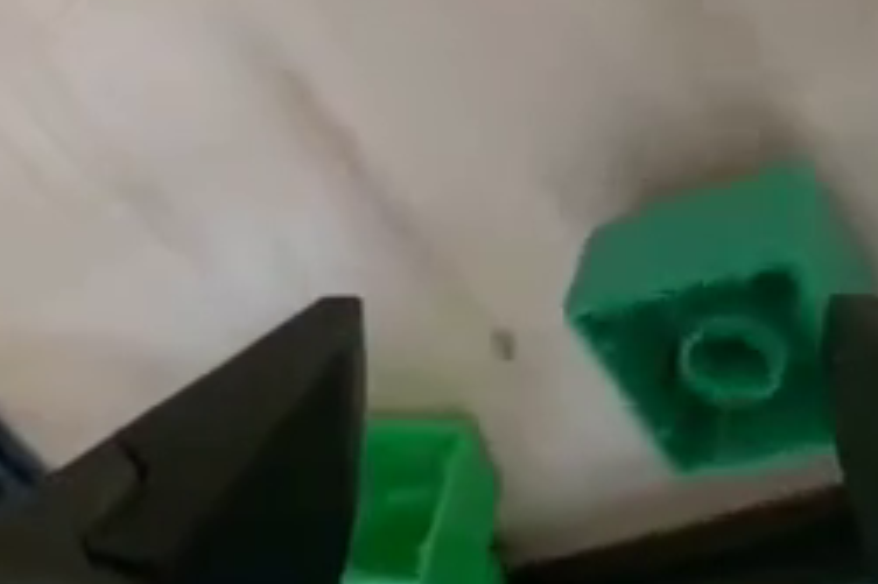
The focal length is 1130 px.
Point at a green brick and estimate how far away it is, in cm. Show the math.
Pixel: (722, 312)
Endpoints: (683, 194), (778, 461)
Size in the image = √((778 - 683)² + (461 - 194)²) = 283 px
Actual size ≈ 3.7 cm
Distance = focal length · actual size / size in the image = 1130 · 3.7 / 283 = 14.8 cm
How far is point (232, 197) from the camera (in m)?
0.18
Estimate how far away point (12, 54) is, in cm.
17.8
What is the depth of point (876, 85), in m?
0.14
